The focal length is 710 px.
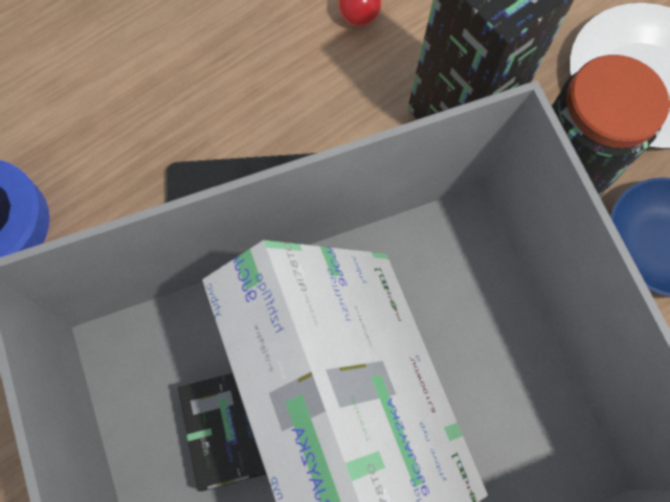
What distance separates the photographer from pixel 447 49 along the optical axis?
1.848 feet

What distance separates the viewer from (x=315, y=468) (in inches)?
17.08

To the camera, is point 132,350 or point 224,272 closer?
point 224,272

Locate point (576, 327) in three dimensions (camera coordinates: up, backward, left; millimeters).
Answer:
(-62, -573, -194)

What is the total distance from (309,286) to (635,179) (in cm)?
36.8

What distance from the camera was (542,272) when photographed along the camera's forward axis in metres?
0.600

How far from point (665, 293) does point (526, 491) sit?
0.677 ft

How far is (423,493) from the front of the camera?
18.67 inches

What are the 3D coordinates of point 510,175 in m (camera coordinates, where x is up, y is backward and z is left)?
(0.063, -0.596, -0.147)

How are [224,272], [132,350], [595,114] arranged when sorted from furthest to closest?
[132,350], [595,114], [224,272]

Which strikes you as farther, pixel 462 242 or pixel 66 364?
pixel 462 242

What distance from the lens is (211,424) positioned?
0.564m

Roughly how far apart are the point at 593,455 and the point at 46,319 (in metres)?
0.452

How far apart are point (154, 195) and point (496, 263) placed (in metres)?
0.318

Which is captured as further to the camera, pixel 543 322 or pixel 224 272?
pixel 543 322

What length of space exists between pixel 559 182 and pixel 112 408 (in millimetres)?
399

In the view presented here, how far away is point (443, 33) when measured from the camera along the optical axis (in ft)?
1.818

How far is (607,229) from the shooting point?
0.474 m

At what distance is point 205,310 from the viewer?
62.1 cm

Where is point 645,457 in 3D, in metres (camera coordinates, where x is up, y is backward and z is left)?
(-0.155, -0.533, -0.232)

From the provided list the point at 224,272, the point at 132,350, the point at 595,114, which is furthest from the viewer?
the point at 132,350

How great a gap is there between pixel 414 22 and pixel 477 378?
36.2 centimetres

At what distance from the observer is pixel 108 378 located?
60.1 cm
